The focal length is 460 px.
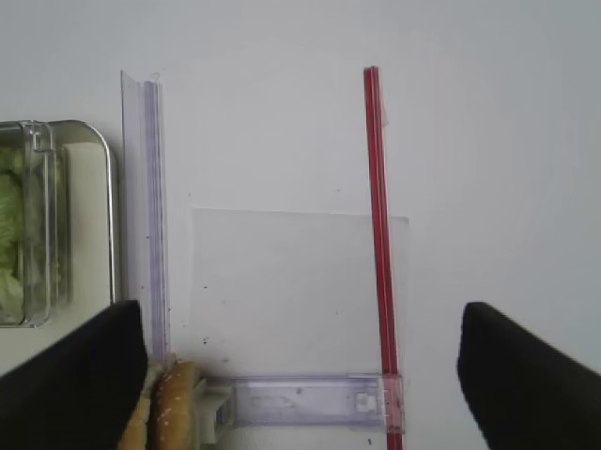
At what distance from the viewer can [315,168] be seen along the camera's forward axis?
330 millimetres

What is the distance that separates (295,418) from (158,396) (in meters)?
0.102

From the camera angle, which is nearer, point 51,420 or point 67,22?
point 51,420

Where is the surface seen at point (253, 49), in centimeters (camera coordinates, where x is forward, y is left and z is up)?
(34.1, 3.7, 12.0)

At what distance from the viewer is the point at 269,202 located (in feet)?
1.089

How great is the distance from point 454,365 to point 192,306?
7.34 inches

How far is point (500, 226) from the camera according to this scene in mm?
313

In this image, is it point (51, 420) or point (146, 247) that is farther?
point (146, 247)

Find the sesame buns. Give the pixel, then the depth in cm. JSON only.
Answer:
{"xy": [164, 412], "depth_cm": 25.7}

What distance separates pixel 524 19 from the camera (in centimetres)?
32.0

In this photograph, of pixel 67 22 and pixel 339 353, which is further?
pixel 67 22

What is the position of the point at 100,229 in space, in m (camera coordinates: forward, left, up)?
(0.343, 0.151, -0.014)

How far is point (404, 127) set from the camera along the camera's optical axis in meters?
0.324

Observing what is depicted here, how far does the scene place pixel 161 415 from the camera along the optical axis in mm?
257

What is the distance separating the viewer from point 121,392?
4.26 inches

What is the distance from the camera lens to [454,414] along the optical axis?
309mm

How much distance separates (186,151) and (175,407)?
176 millimetres

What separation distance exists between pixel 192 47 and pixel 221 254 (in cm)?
15.7
